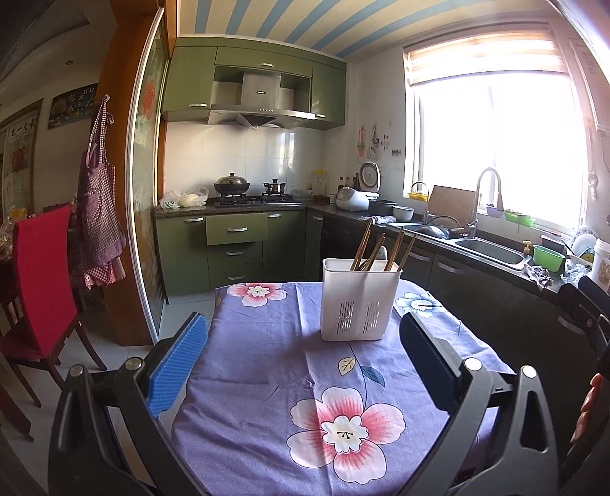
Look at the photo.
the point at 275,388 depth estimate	32.5cm
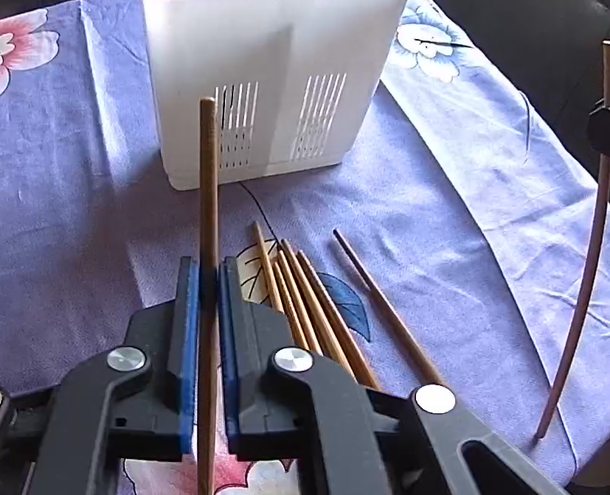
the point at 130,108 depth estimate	32.9cm
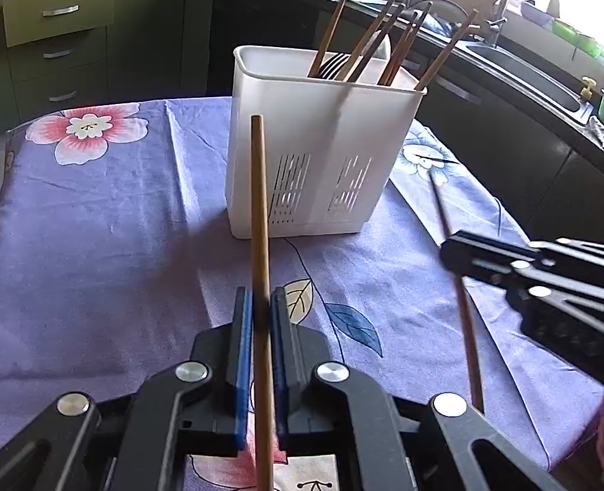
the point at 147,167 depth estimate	37.7cm
